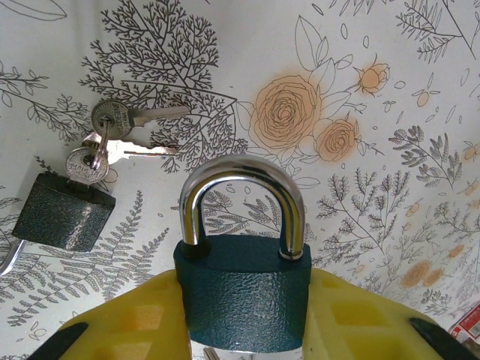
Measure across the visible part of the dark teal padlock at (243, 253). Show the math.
Real size ≈ 4.0 cm
Edge pixels: (174, 253), (310, 253)
Size in pixels = 310 - 174 = 136 px
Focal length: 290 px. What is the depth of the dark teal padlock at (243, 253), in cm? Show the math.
Distance = focal length × real size / size in pixels = 290 × 4.0 / 136 = 8.5 cm
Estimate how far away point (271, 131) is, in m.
0.153
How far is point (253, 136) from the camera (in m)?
0.150
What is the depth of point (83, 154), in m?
0.118
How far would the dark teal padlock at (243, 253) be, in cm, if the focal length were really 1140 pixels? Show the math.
Distance = focal length × real size / size in pixels = 1140 × 4.0 / 136 = 33.5 cm
